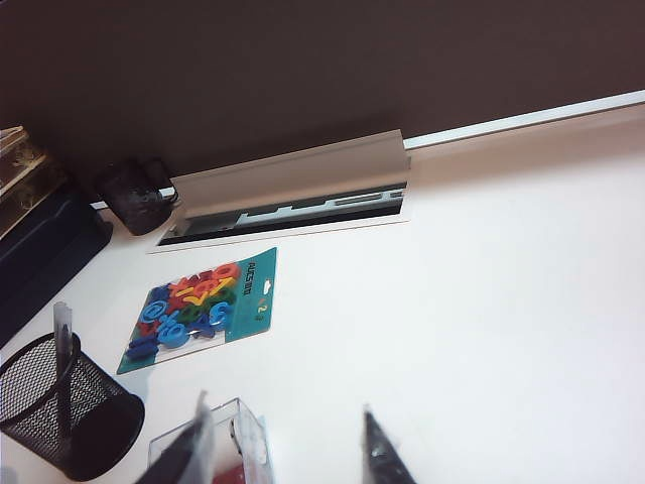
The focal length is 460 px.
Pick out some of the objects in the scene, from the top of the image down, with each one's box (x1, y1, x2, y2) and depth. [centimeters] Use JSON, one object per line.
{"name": "transparent brown box", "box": [0, 127, 66, 239], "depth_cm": 70.6}
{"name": "black mug", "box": [95, 159, 178, 236], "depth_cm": 68.8}
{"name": "black box", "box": [0, 184, 112, 346], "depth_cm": 67.7}
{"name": "pack of colorful numbers", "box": [126, 262, 240, 360], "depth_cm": 50.1}
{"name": "pen", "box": [53, 301, 73, 438], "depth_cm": 37.3}
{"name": "black mesh pen holder", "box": [0, 334, 144, 481], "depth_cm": 37.1}
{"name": "clear plastic box", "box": [148, 398, 274, 484], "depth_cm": 31.6}

